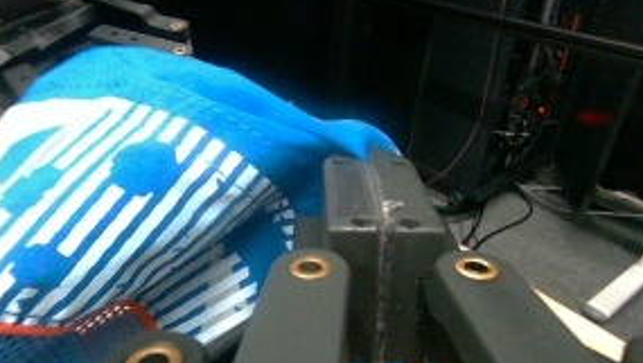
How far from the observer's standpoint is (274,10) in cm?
146.8

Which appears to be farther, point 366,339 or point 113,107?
point 113,107

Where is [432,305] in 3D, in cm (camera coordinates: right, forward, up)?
(1.7, 7.6, -1.9)

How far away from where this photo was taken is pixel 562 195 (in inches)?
83.49

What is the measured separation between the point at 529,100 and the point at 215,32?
137.4 centimetres

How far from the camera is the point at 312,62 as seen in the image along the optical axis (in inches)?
65.85

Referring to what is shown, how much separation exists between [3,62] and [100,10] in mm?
51

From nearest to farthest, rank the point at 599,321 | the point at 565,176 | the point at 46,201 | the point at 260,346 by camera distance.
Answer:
the point at 260,346, the point at 46,201, the point at 599,321, the point at 565,176

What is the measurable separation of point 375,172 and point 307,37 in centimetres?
157.3

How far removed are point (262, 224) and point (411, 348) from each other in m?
0.05

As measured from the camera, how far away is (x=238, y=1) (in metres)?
1.37

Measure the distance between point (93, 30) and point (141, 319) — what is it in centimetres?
16.3

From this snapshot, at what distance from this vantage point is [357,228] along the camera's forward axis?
8.2 cm

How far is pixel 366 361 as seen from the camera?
0.09 meters

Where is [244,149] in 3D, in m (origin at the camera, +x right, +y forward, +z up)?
(-0.020, 0.127, 0.008)

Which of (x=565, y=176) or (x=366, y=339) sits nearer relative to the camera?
(x=366, y=339)

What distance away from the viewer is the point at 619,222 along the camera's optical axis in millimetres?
1976

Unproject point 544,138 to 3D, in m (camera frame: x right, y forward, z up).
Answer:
(0.954, 2.100, 0.184)

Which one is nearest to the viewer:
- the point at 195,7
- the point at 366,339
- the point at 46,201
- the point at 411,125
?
the point at 366,339

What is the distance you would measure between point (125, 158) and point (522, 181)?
7.439 ft

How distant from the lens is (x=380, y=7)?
5.317 ft

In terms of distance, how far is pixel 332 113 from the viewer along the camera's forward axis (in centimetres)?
179.9

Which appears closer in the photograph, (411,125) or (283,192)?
(283,192)
